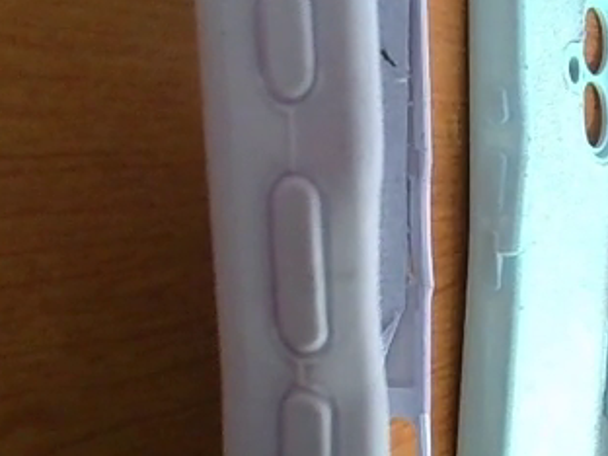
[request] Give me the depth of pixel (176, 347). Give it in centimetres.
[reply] 9.6
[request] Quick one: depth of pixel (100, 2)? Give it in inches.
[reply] 3.4
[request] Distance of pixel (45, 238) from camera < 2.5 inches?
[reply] No
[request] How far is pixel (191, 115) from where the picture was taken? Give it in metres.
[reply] 0.096
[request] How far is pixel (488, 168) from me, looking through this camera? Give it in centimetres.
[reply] 14.4
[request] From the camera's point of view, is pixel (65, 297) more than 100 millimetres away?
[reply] No
